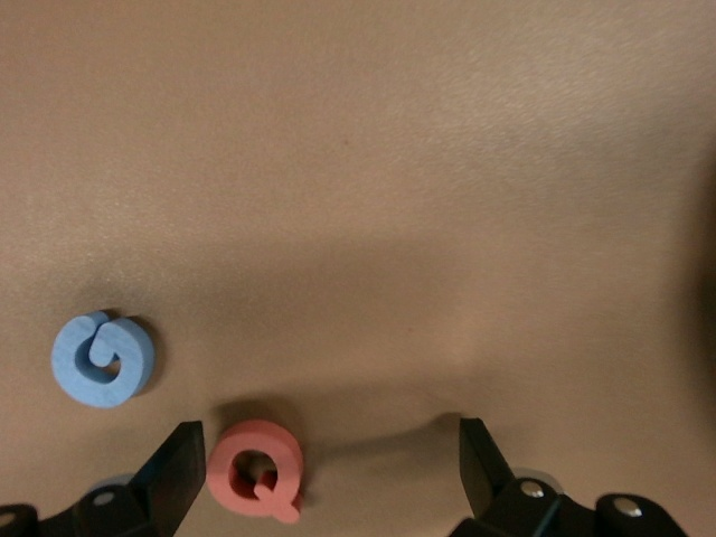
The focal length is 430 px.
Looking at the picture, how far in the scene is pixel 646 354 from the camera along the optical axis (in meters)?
0.144

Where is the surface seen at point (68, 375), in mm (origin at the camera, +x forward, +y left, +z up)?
(144, 98, -35)

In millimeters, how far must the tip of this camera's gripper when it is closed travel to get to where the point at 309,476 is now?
19

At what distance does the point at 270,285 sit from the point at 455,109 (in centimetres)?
8.2

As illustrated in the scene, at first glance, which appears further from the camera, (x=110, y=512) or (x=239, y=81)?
(x=239, y=81)

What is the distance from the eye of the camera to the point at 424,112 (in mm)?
136

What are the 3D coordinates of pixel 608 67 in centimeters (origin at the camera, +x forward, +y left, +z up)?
(13.2, -7.6, 6.3)

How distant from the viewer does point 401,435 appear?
0.494ft

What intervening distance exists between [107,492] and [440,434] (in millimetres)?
100

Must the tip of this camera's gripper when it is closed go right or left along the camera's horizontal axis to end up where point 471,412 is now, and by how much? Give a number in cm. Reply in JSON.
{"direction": "right", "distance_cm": 4.9}

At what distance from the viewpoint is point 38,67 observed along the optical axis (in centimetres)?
13.7

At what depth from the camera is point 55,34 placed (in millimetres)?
136

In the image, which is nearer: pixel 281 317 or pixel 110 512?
pixel 110 512

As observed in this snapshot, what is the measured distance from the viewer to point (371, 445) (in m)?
0.151

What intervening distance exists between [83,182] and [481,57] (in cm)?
13.5

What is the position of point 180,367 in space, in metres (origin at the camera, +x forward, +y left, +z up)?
(0.150, 0.063, -0.034)

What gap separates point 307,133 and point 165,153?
0.154 ft

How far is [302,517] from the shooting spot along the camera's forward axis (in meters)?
0.156

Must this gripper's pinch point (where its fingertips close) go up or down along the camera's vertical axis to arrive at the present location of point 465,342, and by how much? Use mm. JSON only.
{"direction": "up", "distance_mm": 35}

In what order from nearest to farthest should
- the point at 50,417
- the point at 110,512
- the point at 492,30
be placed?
the point at 110,512
the point at 492,30
the point at 50,417

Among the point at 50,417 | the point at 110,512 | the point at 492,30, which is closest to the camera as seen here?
the point at 110,512

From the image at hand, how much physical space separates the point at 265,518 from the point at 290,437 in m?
0.036

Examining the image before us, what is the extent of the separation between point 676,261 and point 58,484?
0.230 metres

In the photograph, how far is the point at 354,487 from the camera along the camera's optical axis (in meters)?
0.154

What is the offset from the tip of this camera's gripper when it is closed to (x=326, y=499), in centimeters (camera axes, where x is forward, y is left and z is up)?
(-0.9, 0.2, -2.3)

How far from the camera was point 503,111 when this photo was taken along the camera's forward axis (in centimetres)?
13.5
